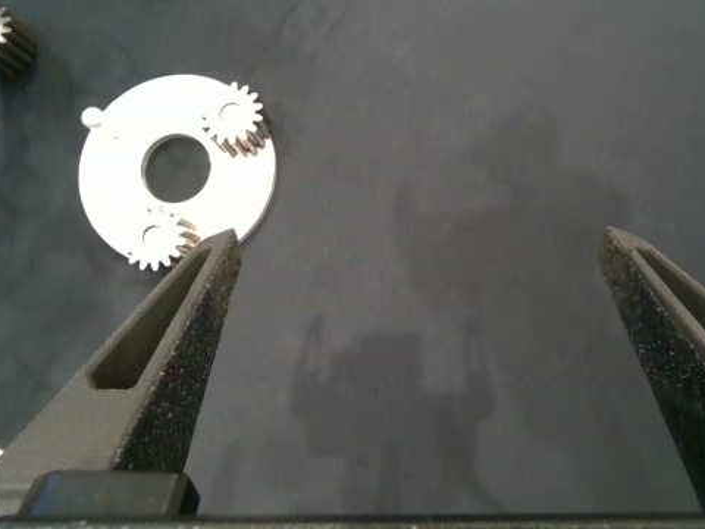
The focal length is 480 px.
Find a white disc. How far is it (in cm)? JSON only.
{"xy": [157, 112], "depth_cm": 33.9}
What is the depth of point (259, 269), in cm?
32.9
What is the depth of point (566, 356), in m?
0.315
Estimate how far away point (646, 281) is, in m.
0.103
